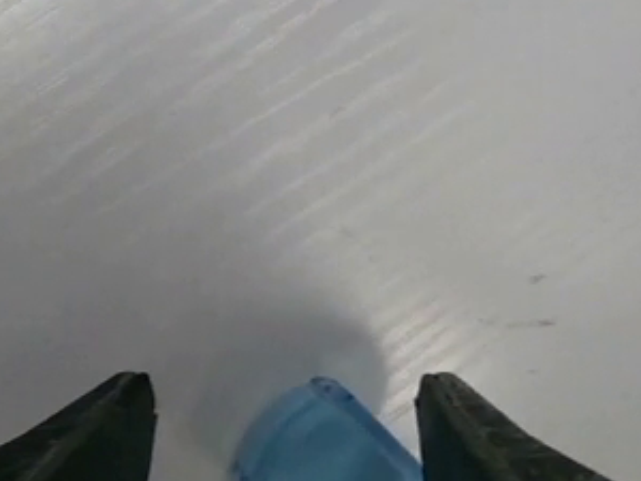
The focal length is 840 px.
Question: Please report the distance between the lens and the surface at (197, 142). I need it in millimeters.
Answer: 150

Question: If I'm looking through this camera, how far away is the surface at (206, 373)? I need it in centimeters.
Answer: 15.2

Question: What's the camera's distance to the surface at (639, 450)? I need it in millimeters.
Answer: 178

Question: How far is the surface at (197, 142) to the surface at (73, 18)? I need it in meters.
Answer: 0.029

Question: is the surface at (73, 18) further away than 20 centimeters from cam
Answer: no

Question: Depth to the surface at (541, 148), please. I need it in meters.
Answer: 0.168

